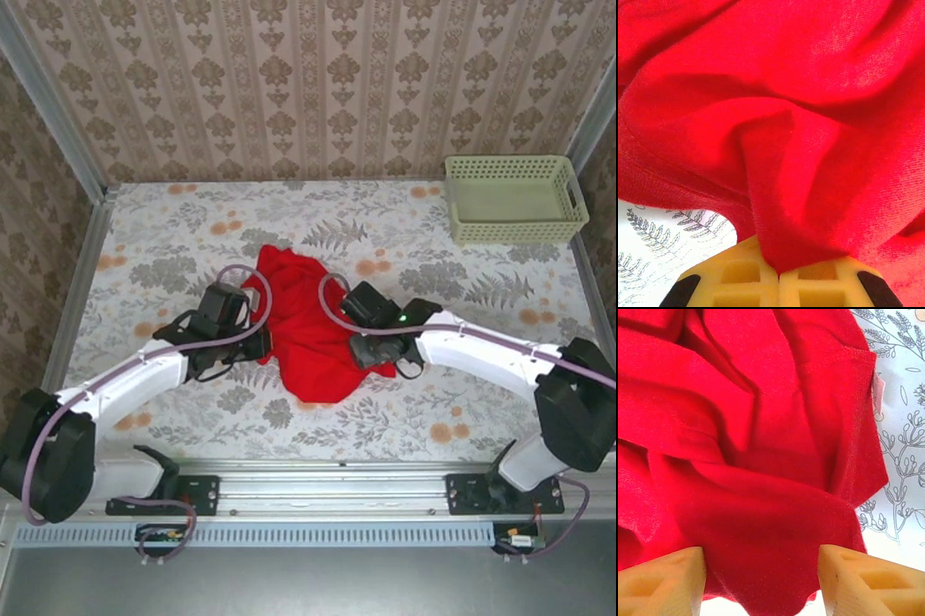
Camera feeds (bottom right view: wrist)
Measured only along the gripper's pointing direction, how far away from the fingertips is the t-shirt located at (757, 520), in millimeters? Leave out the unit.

12

